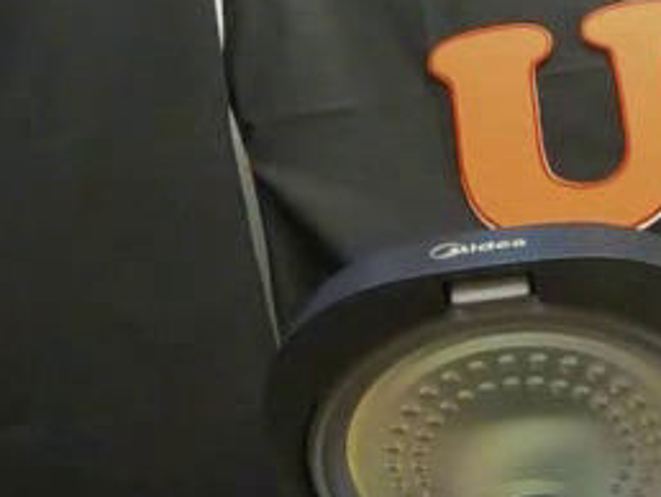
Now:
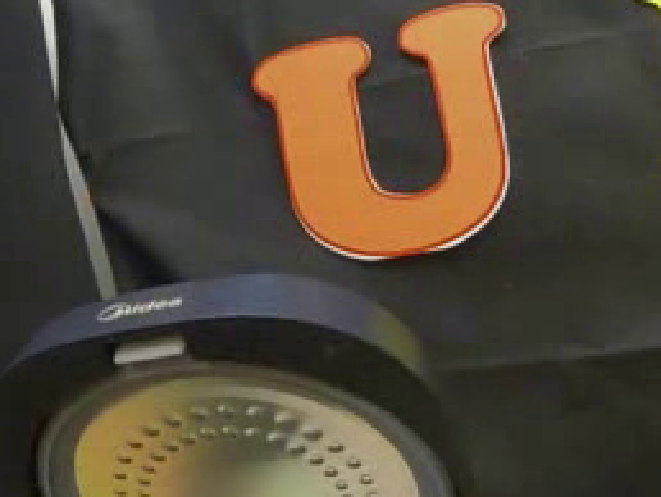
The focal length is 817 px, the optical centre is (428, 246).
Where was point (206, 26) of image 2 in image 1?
[381, 5]
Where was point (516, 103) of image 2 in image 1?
out of view
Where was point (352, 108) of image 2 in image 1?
[530, 95]
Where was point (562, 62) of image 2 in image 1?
out of view
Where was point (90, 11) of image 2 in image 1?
out of view
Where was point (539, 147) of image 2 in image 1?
out of view
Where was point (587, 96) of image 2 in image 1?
out of view
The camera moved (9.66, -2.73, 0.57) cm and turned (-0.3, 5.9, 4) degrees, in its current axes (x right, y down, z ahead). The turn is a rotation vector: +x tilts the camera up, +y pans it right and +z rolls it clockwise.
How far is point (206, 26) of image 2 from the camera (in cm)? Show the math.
Match in image 1: (381, 5)
Lens distortion: too large to triangulate
Estimated depth ≈ 94.4 cm
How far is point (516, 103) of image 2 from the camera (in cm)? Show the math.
Match in image 1: out of view, so can't triangulate
Estimated depth ≈ 81.3 cm
